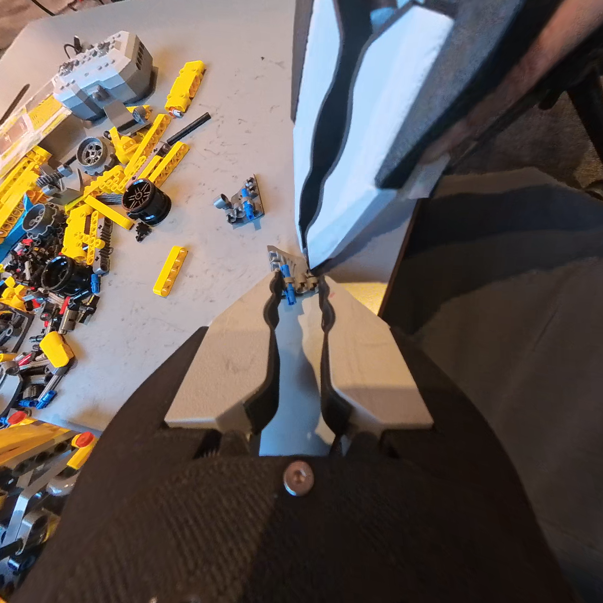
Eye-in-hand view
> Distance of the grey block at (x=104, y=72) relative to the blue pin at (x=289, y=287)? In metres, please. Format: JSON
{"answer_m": 0.305}
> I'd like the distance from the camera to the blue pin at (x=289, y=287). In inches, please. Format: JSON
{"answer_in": 5.6}
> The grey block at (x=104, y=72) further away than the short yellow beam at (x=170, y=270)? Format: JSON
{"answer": true}
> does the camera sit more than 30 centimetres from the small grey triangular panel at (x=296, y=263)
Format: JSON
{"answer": false}
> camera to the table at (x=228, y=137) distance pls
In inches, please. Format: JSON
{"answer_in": 8.6}
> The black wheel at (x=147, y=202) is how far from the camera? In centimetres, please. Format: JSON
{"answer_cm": 19.6}
